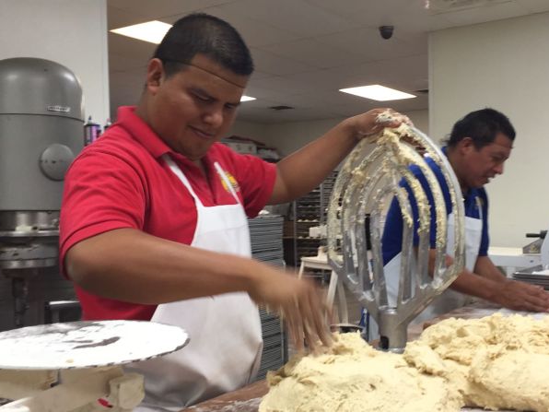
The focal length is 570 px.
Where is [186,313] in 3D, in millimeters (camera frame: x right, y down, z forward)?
(-188, 231, 1227)

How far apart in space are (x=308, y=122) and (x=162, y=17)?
5.76 m

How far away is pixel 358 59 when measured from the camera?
20.3 ft

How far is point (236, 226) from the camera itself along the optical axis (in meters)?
1.38

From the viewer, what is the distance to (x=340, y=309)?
4.27m

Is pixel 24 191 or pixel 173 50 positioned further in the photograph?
pixel 24 191

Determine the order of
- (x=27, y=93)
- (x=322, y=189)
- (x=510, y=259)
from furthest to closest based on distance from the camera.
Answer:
(x=322, y=189) > (x=510, y=259) > (x=27, y=93)

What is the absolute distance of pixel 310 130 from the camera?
34.4 ft

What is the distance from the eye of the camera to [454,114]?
17.3 ft

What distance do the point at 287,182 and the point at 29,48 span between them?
6.77 ft

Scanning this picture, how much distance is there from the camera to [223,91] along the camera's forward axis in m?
1.19

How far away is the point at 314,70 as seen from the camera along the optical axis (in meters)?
6.71

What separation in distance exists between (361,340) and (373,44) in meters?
4.93

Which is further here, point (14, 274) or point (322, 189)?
point (322, 189)

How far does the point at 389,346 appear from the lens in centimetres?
132

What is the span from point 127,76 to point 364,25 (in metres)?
3.35

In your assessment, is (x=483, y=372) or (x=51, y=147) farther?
(x=51, y=147)

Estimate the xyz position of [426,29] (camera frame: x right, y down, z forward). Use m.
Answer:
(1.41, -1.65, 5.22)

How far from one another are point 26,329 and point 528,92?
493 centimetres

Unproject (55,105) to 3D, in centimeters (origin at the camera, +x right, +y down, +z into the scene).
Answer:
(-86, -40, 229)

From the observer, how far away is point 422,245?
126cm

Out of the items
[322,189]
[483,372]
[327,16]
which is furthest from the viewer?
[322,189]

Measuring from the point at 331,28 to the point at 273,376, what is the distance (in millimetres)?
4504
